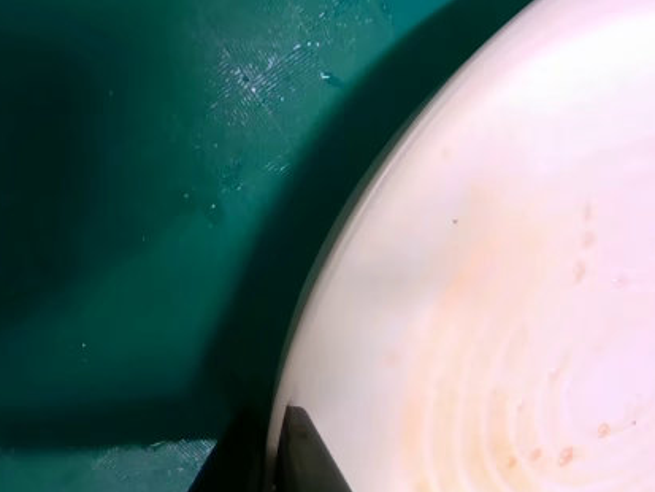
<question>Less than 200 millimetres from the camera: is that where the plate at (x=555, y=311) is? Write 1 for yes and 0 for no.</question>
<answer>1</answer>
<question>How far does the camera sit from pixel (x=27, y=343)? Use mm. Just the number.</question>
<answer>80</answer>
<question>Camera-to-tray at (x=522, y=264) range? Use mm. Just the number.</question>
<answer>111</answer>
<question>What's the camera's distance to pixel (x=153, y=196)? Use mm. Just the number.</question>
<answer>82</answer>
